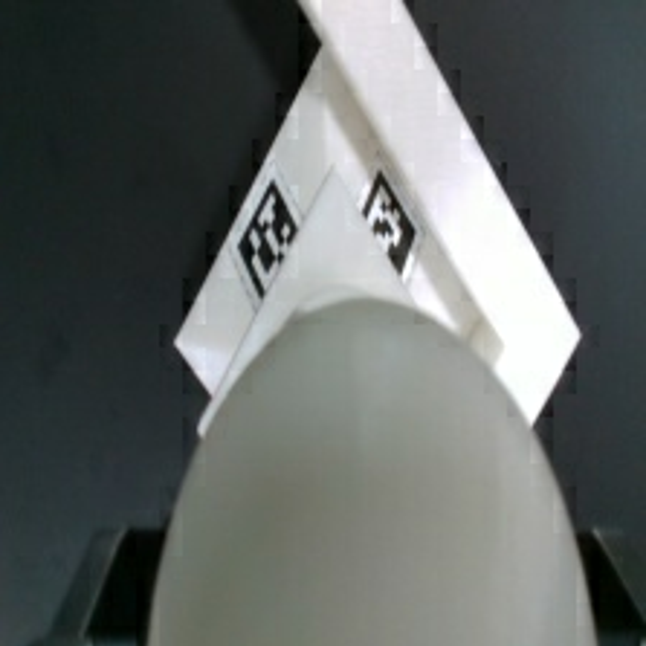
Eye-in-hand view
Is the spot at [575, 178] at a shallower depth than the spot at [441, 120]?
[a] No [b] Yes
a
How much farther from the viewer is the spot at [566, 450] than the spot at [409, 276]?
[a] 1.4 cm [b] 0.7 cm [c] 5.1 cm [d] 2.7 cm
d
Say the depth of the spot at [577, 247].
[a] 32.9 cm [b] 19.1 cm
b
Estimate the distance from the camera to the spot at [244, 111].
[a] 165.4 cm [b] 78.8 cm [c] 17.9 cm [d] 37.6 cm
c
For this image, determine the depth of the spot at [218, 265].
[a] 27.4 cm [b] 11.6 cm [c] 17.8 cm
c
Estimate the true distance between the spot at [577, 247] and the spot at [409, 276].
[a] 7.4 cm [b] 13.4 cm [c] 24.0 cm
a
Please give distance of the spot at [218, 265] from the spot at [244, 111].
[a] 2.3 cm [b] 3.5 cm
b
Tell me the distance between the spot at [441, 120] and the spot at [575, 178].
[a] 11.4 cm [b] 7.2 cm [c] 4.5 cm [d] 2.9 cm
b
